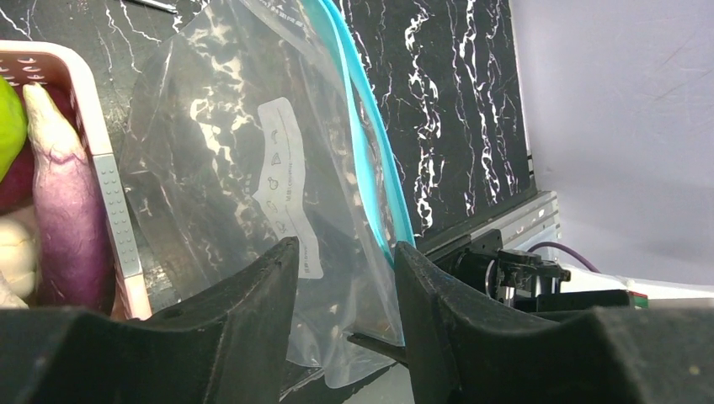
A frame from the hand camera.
How far do the fingertips need to slide left or right to match up with the bag near (214, 153)?
Options: left by 12.5 centimetres | right by 12.5 centimetres
Answer: left by 12.5 centimetres
If we only count the gripper's forward direction, how far is the bag near (214, 153) from the fingertips?
Options: 17.2 centimetres | 8.5 centimetres
Answer: 17.2 centimetres
What's the spacing between the jaw tips and the pink basket near (40, 62)?
Options: 4.5 centimetres | 2.1 centimetres | 9.8 centimetres | 21.2 centimetres
Answer: 21.2 centimetres
